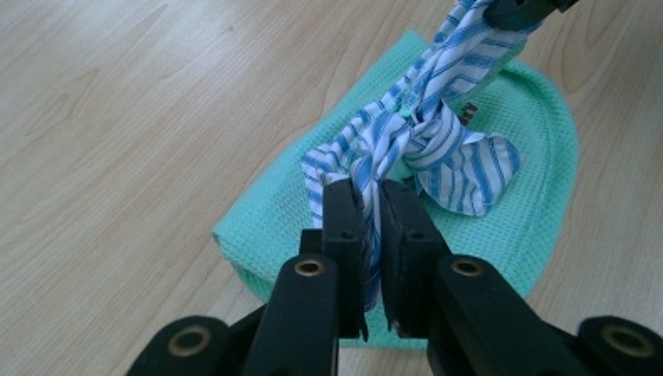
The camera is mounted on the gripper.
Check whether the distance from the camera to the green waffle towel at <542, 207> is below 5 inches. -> nope
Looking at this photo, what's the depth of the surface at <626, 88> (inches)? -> 8.0
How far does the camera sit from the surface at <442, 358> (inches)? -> 2.6
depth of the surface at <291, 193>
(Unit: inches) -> 6.6
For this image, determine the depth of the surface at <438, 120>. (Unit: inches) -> 4.3
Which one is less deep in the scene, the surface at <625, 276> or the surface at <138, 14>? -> surface at <625, 276>
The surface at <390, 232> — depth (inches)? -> 3.3
